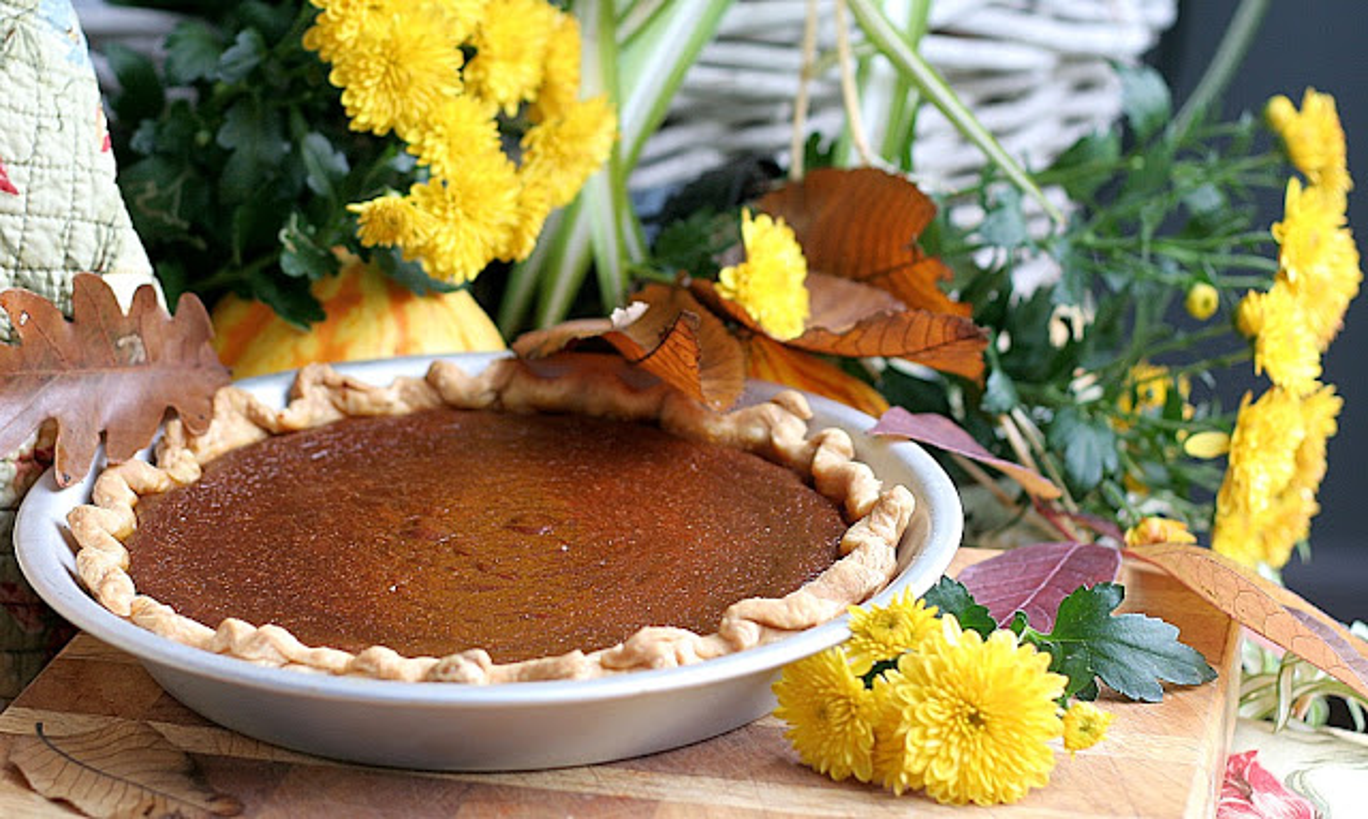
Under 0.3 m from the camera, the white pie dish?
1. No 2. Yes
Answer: 1.
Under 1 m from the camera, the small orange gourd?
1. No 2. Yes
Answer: 2.
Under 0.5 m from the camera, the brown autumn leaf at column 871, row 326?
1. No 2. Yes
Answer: 1.
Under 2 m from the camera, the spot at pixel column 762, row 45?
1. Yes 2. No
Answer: 1.
